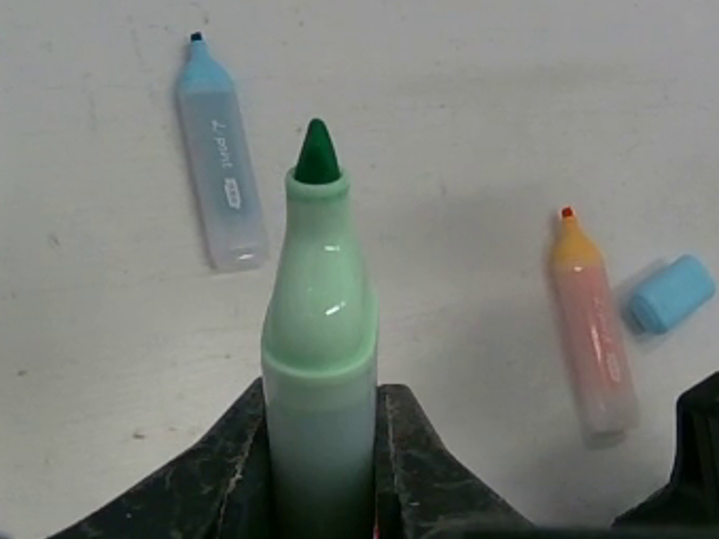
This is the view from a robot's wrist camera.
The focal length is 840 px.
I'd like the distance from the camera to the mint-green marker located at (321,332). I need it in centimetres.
9.8
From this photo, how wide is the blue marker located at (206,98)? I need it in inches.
0.9
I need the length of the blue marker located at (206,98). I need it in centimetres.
10.2
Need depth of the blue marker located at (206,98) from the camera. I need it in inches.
13.4
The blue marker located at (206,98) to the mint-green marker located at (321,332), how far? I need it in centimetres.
26.4
